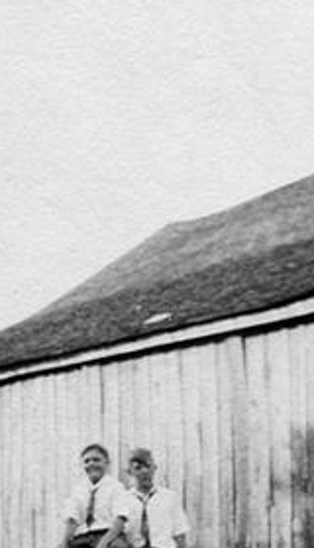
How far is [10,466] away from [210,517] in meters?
3.53

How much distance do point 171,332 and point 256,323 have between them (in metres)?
1.11

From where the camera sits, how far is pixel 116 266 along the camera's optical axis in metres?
27.2

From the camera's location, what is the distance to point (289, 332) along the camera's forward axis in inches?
482

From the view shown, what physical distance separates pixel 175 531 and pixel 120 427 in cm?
514

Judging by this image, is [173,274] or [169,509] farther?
[173,274]

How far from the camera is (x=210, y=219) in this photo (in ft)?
88.2

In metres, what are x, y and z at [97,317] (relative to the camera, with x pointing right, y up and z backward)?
(-0.72, -0.52, -16.00)

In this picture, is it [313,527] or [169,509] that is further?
[313,527]

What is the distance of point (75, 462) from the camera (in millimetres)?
14650

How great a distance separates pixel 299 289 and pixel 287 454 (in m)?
1.53

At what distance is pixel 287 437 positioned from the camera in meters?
12.2

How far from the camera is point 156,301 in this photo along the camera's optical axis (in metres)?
15.1

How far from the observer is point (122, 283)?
77.1ft

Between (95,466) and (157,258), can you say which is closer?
(95,466)

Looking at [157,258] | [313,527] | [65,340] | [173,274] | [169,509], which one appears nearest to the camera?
[169,509]

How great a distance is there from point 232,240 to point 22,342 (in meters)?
6.71

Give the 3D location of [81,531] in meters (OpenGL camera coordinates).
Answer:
(-0.58, -1.97, -10.06)

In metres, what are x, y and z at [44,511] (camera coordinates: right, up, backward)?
(-1.29, -2.71, -14.98)

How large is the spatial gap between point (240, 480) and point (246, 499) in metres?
0.20

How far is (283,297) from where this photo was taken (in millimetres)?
12013

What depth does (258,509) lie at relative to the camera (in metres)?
12.4

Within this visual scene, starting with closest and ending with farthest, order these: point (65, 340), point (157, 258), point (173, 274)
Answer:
point (65, 340) → point (173, 274) → point (157, 258)
